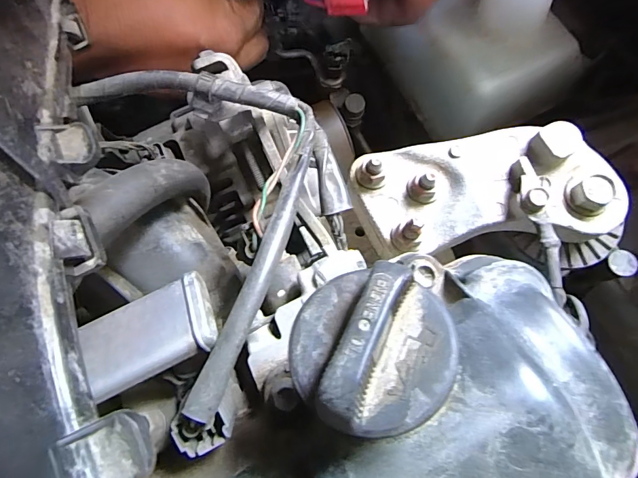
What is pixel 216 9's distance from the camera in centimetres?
25.4

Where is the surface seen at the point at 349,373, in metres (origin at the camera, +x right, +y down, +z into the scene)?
(0.007, 0.033, 0.096)

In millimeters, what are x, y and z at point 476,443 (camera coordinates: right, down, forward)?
(46, 60, 116)

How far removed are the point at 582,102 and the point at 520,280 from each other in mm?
277

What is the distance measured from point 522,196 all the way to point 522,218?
0.053 ft

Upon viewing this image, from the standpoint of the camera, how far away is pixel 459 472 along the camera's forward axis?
114 mm

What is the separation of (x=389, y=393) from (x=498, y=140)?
173mm

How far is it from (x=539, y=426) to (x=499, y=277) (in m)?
0.056

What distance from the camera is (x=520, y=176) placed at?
212 millimetres

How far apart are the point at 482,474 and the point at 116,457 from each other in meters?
0.097

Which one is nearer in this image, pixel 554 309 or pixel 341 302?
pixel 341 302

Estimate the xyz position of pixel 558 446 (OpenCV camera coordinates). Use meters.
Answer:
(0.069, 0.060, 0.115)

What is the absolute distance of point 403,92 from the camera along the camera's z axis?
1.201ft

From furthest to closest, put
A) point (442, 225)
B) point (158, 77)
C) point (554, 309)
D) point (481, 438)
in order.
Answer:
1. point (442, 225)
2. point (158, 77)
3. point (554, 309)
4. point (481, 438)

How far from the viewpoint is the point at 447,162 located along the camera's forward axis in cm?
22.9

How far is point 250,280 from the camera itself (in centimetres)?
14.6

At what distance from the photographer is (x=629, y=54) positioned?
317mm

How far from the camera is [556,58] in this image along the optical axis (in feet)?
0.968

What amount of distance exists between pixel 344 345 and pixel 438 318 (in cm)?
3.2

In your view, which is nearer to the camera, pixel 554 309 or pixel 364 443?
pixel 364 443

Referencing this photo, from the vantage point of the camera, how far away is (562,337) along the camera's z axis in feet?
0.451

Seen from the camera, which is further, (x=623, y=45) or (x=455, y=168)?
(x=623, y=45)

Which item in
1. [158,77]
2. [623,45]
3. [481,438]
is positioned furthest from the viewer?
[623,45]
